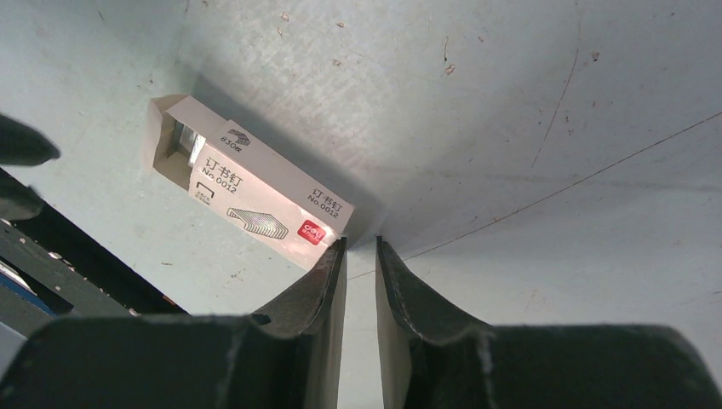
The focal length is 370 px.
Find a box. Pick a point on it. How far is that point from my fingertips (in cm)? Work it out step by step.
Where the fingertips would meet: pixel (360, 246), depth ~ 14.9 cm
Box: pixel (202, 151), depth ~ 11.9 cm
Forward = object depth - fingertip depth = 11.9 - 14.9 = -3.0 cm
Right of the fingertips ~ -5.1 cm
Down from the fingertips ~ -3.4 cm
Straight-line distance = sqrt(forward**2 + right**2 + down**2) = sqrt((-3.0)**2 + (-5.1)**2 + (-3.4)**2) = 6.8 cm
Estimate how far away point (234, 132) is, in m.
0.12
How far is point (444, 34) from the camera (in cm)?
10.0
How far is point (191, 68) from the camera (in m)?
0.12
